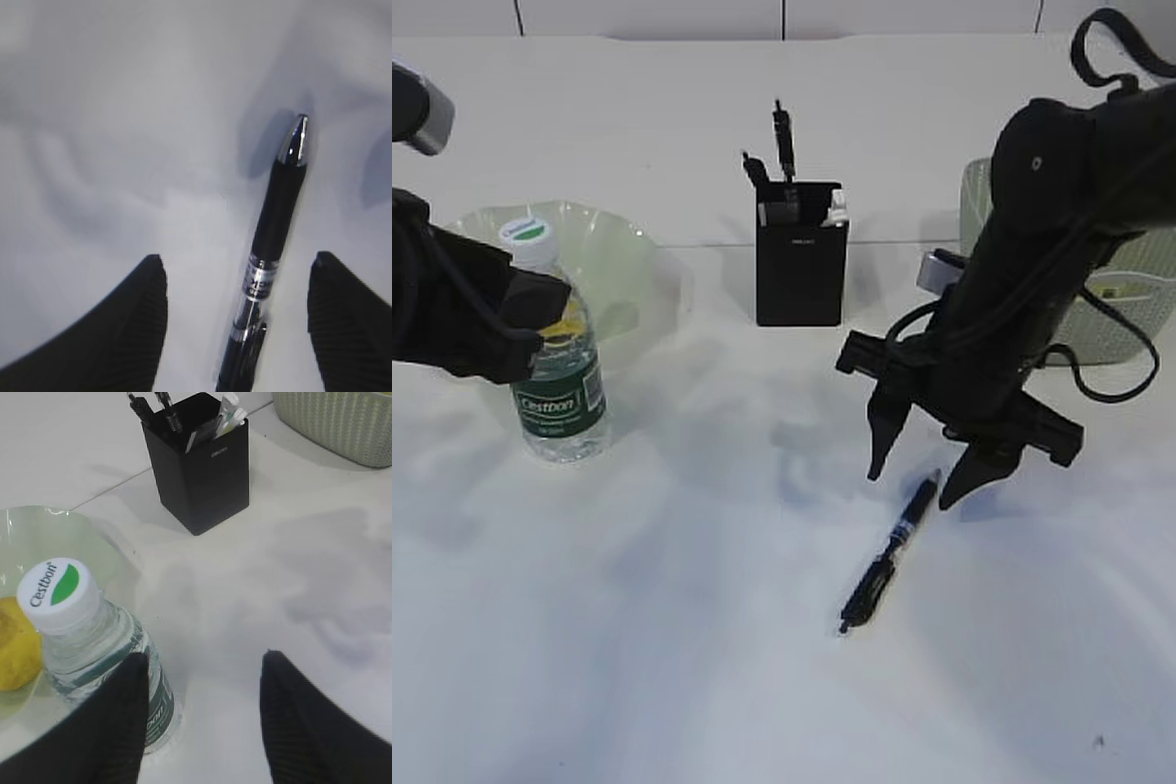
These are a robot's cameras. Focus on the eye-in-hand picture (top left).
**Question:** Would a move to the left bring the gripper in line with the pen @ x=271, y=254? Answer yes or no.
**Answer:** no

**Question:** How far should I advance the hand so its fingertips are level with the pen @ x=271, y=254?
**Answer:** approx. 2.0 cm

